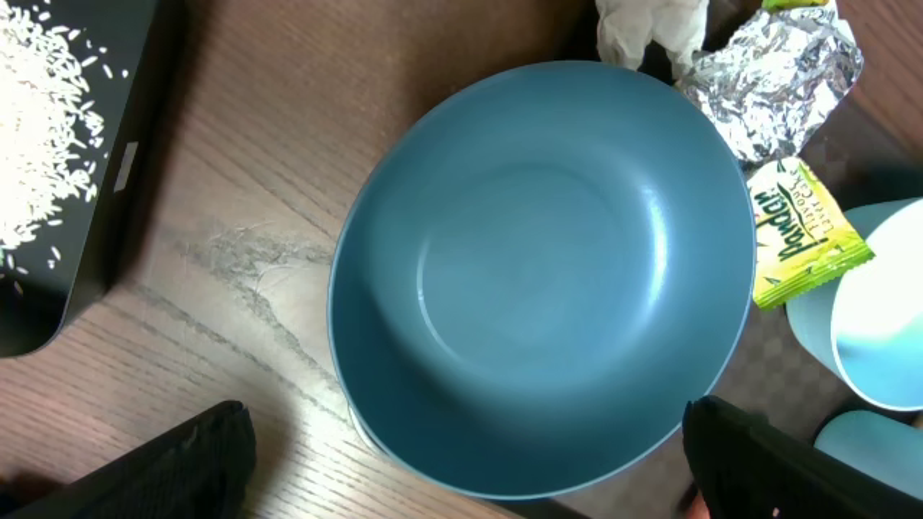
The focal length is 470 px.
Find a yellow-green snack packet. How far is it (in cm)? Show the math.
Location: (812, 245)
Opposite edges: (760, 169), (817, 284)
Size in pixels = √((817 − 760)² + (284 − 169)²) = 128 px
Real size ≈ 6.5 cm
Depth = focal length × real size / size in pixels = 470 × 6.5 / 128 = 23.9 cm
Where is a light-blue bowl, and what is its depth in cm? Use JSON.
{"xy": [542, 278], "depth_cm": 25.7}
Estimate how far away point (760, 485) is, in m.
0.073
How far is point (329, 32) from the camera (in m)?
0.223
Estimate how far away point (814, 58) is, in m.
0.208
